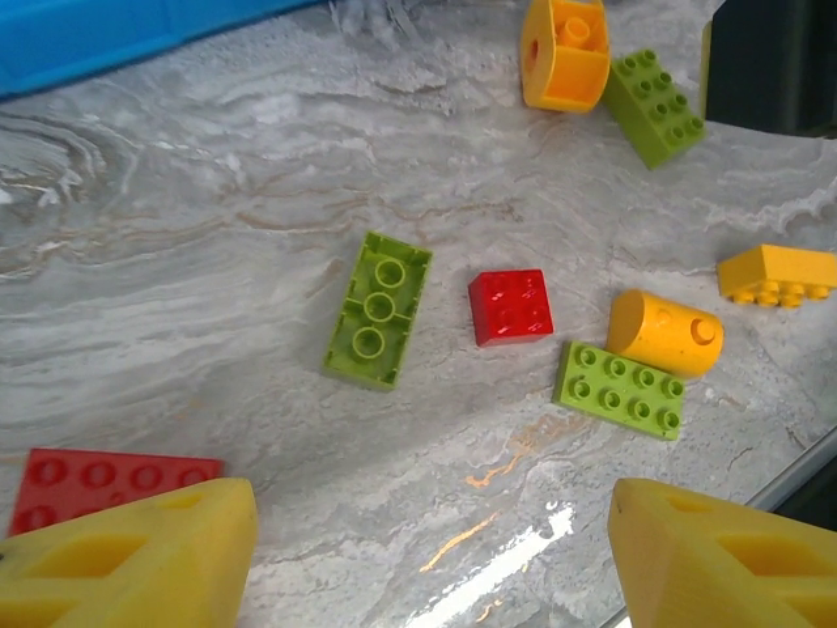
From the green brick seen at 368,347 to the orange cylinder seen at 658,332: what is the 3D move in camera-relative left/right, up/down and forward/back? Roughly is fine.
=> 0.13 m right, 0.01 m up and 0.02 m forward.
Which lateral direction should the end effector move to line up with the small red lego seen at 510,301?
=> Right.
